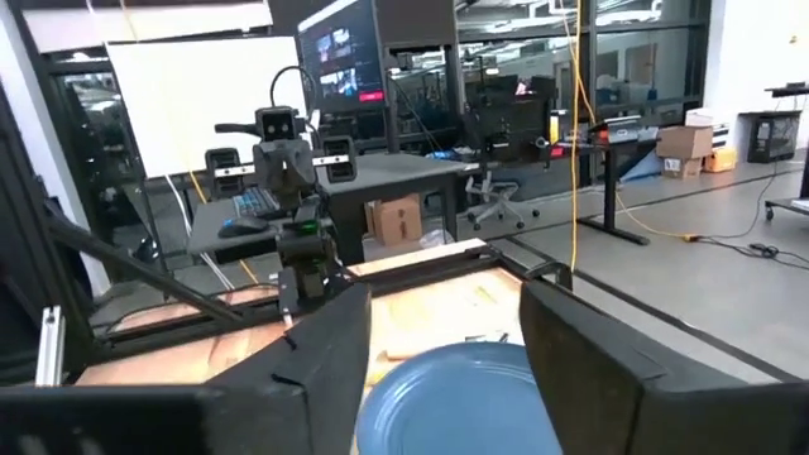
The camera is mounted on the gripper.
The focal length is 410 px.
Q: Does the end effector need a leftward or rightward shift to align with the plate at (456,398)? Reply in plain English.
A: In the photo, the plate at (456,398) is found to the right of the gripper.
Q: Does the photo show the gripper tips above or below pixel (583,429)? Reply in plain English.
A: In the photo, the gripper tips are above pixel (583,429).
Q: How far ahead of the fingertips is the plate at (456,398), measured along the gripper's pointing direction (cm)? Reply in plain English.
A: The forward offset of the plate at (456,398) from the gripper's fingertips along the tool axis is 27.5 centimeters.
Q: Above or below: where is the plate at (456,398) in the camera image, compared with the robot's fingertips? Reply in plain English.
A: In the camera image, the plate at (456,398) is below the robot's fingertips.
